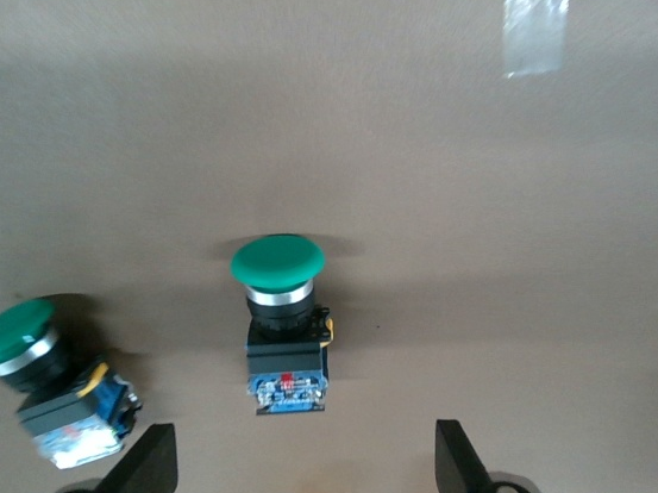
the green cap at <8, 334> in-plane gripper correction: left 13 cm, up 3 cm
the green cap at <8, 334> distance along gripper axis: 3 cm
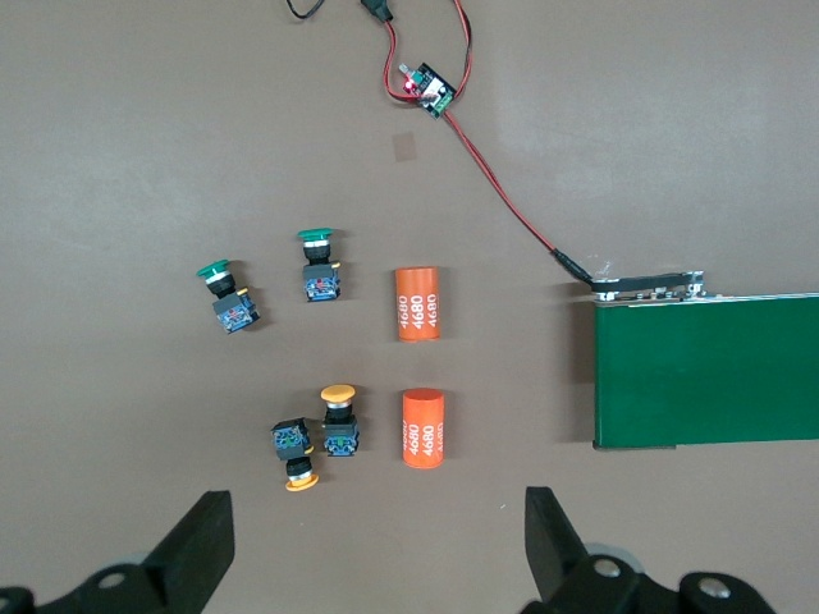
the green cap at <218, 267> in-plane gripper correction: left 21 cm, up 8 cm
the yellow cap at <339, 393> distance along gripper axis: 39 cm
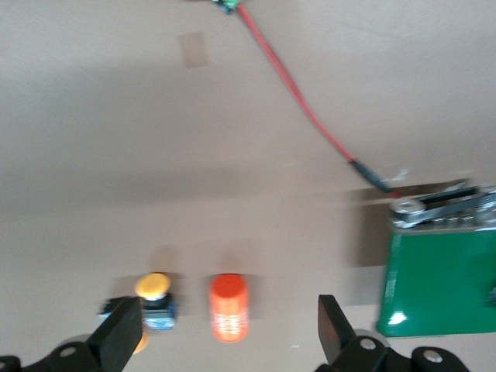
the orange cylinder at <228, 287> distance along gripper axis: 21 cm
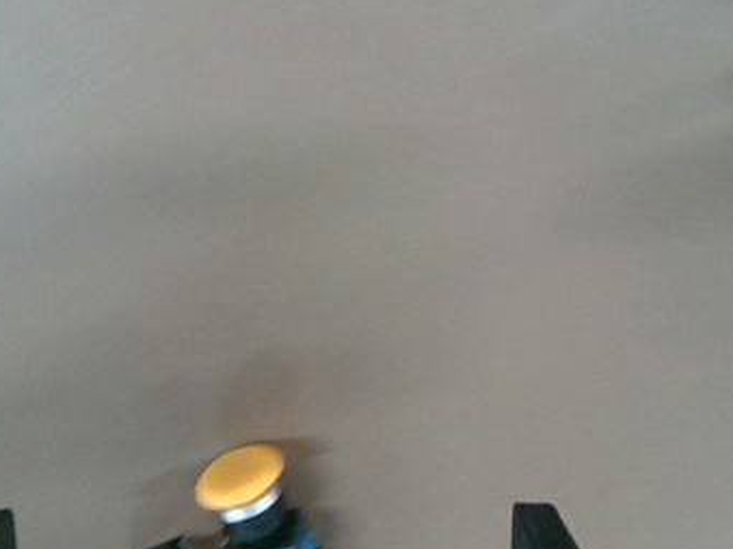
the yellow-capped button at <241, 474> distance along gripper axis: 20 cm
